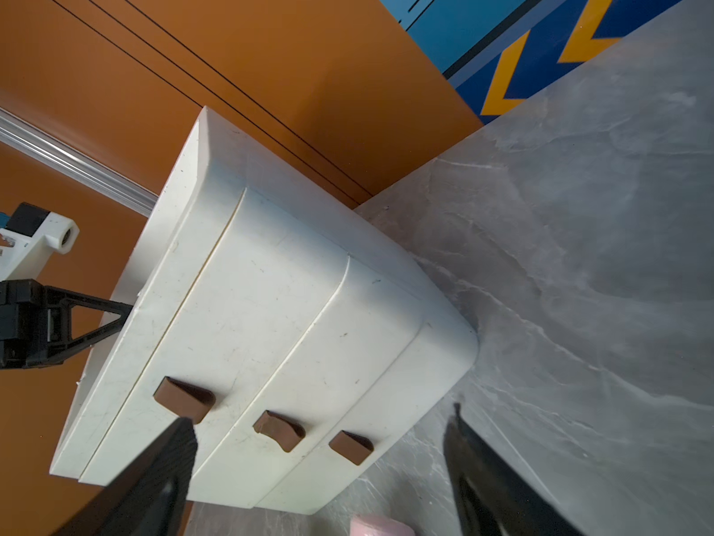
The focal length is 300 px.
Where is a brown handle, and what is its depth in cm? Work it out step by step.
Location: (273, 425)
Edge pixels: (260, 416), (298, 442)
Span in the image = √((298 − 260)² + (442 − 416)²) = 46 px
True span ≈ 3.6 cm
Distance = focal length × true span ÷ span in the image = 300 × 3.6 ÷ 46 = 23.5 cm
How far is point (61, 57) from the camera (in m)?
0.468
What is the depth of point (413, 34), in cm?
33.9
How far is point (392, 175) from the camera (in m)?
0.501
